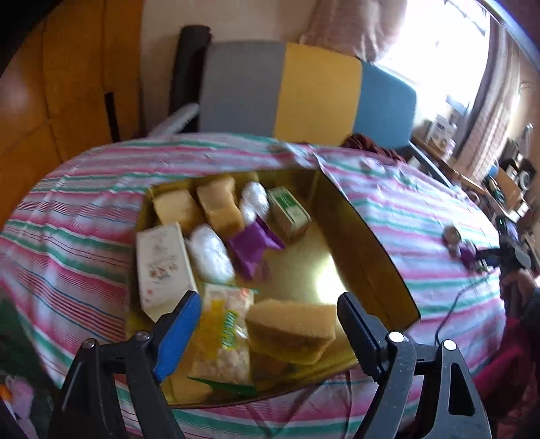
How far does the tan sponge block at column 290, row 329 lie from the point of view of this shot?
13.7cm
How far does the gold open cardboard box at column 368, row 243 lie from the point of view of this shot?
24.7cm
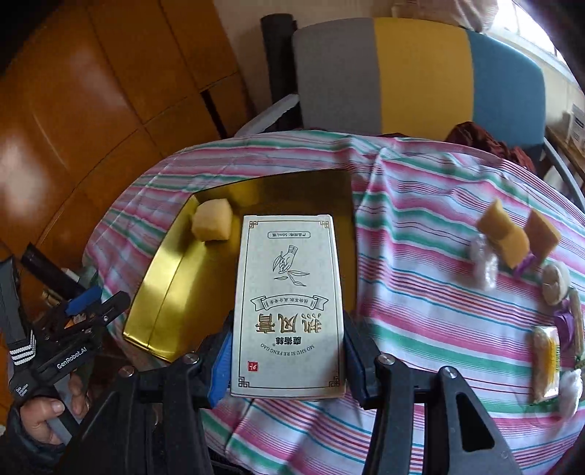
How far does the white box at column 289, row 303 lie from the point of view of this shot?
10.3cm
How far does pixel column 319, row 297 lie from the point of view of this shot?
10.4cm
